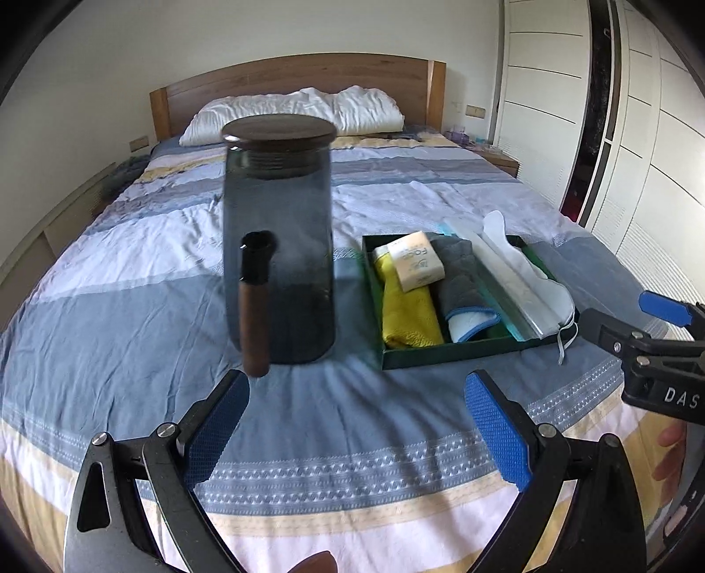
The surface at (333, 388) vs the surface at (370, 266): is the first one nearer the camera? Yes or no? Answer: yes
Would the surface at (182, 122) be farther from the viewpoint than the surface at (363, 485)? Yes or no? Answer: yes
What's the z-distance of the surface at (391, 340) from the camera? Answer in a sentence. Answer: In camera coordinates, the surface at (391, 340) has a depth of 27.1 centimetres.
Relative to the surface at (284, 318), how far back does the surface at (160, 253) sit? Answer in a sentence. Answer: Seen from the camera, the surface at (160, 253) lies further off than the surface at (284, 318) by about 20.0 centimetres.
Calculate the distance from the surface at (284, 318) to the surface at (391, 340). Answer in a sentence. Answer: The real-world distance between the surface at (284, 318) and the surface at (391, 340) is approximately 10.8 centimetres.
